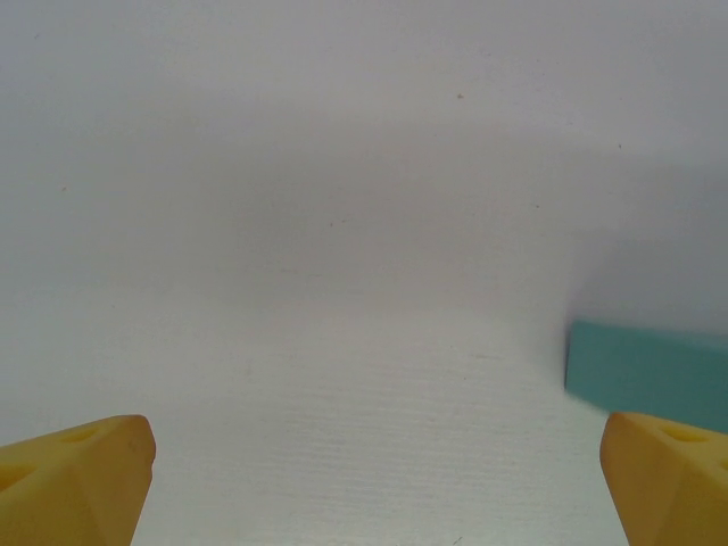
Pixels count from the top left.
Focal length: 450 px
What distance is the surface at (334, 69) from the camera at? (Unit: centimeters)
about 24 centimeters
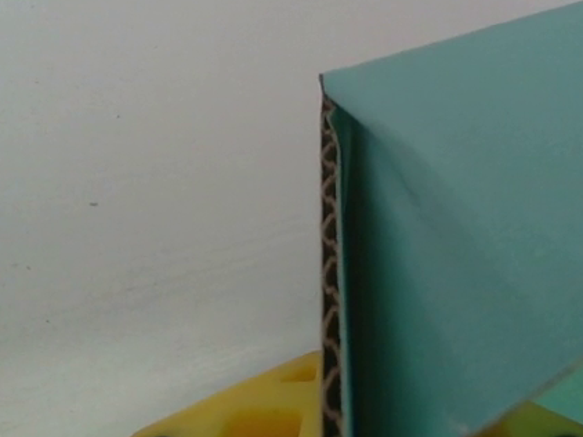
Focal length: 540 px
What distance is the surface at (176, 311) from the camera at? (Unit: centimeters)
about 19 centimeters
